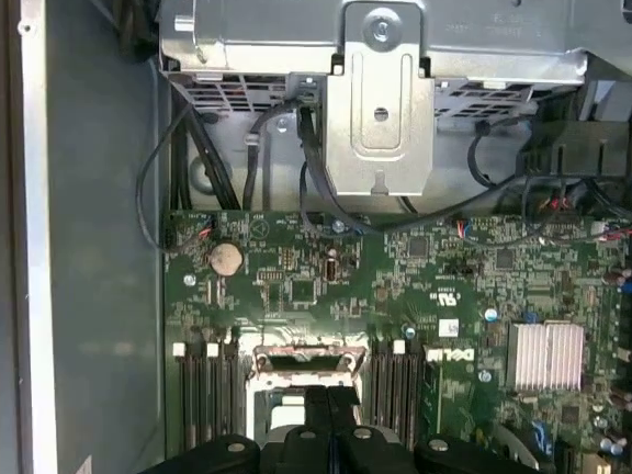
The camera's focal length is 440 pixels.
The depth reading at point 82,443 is 17.0 cm.
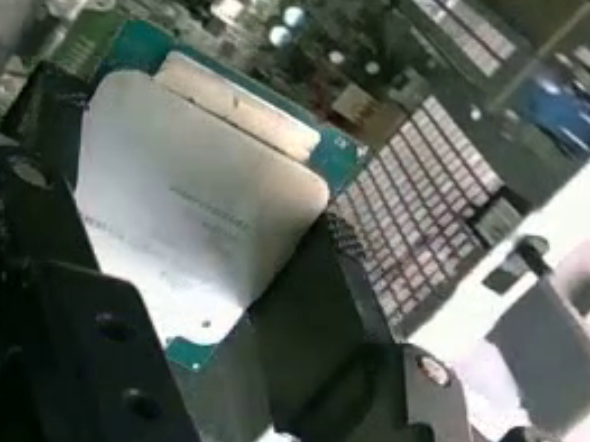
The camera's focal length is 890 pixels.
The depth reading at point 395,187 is 33.5 cm.
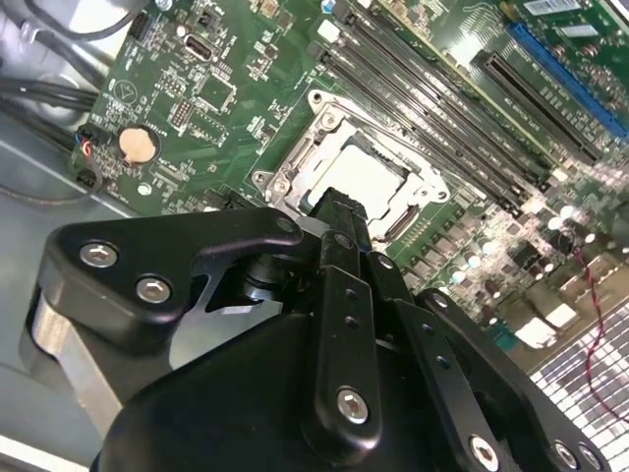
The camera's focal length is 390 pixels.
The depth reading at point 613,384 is 30.1 cm.
